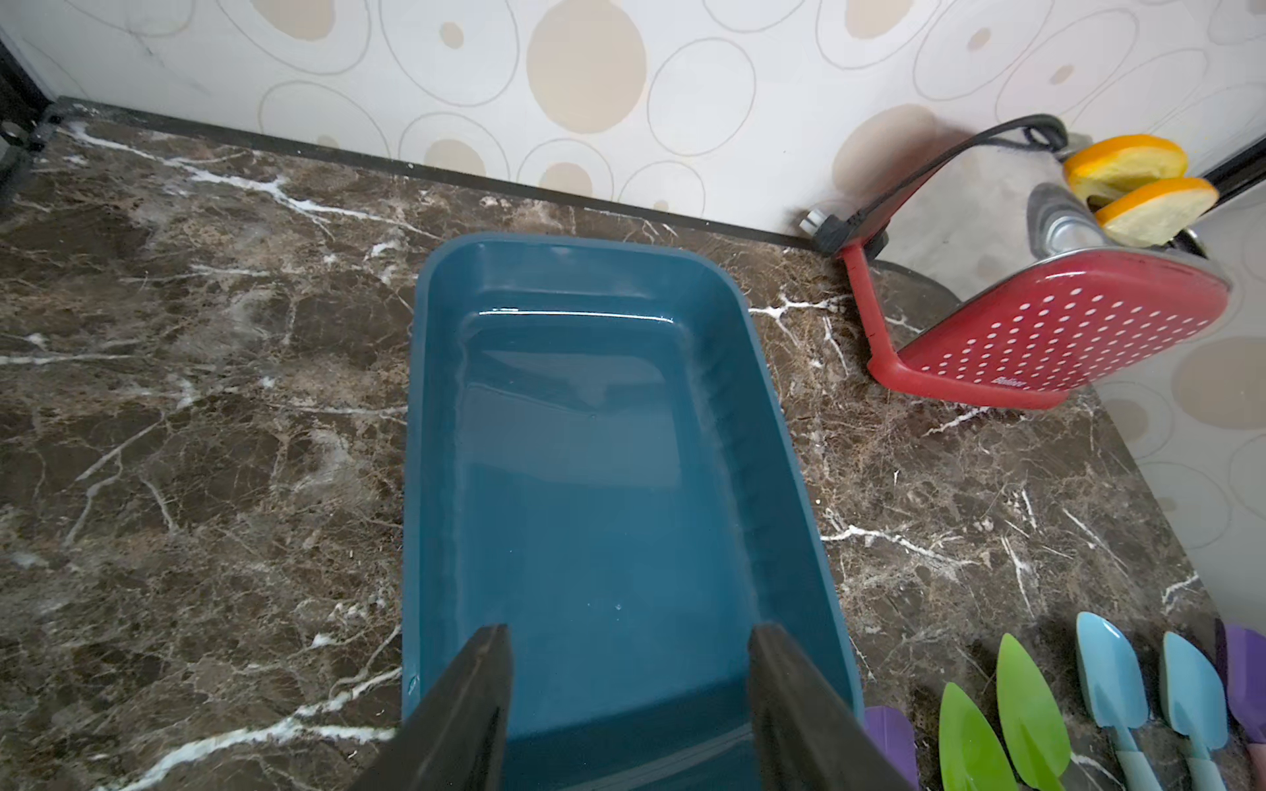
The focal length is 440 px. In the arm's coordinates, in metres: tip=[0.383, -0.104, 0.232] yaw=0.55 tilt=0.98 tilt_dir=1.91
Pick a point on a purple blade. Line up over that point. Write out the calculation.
Purple blade: at (890, 729)
Where the gripper would land: (523, 644)
Offset right in the image ≈ 0.261 m
Offset up in the image ≈ -0.052 m
Image right, in the arm's axes = (cos(yaw), sin(yaw)) = (cos(0.55), sin(0.55)) = (0.853, 0.523)
Image up, in the arm's axes = (-sin(yaw), cos(yaw)) = (-0.523, 0.853)
Move = offset right * image right + offset up * image up = 0.261 * (0.853, 0.523) + (-0.052) * (-0.523, 0.853) = (0.250, 0.092) m
Goal = tip + move = (0.383, -0.104) + (0.250, 0.092) = (0.633, -0.012) m
Length of the move = sqrt(0.250^2 + 0.092^2) = 0.266 m
Lined up to begin with (within 0.02 m)? 0.266 >= 0.02, so no
